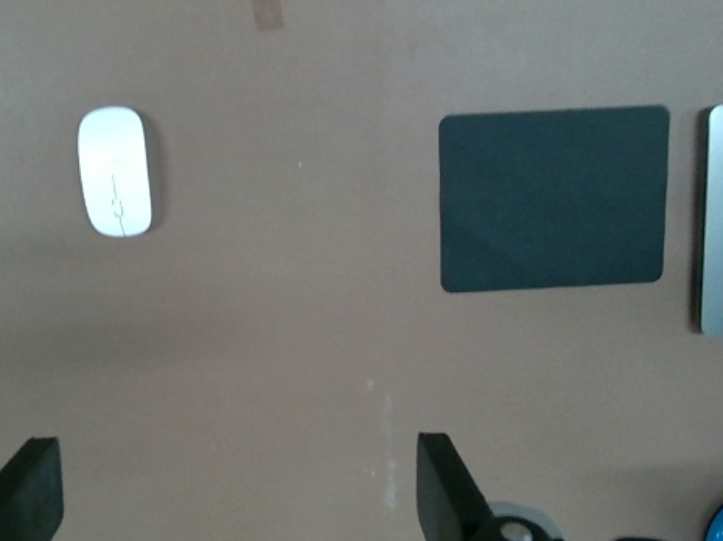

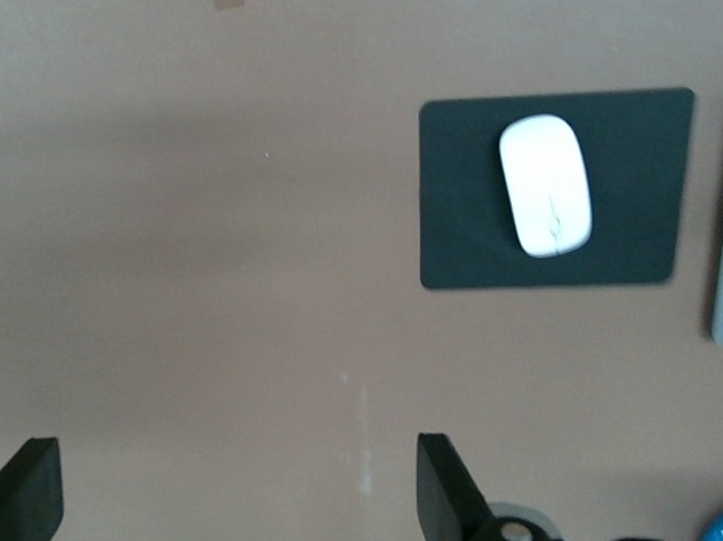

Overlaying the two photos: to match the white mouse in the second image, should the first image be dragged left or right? right
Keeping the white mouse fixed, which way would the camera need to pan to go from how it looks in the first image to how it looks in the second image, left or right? left
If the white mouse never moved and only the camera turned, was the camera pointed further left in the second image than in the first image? yes
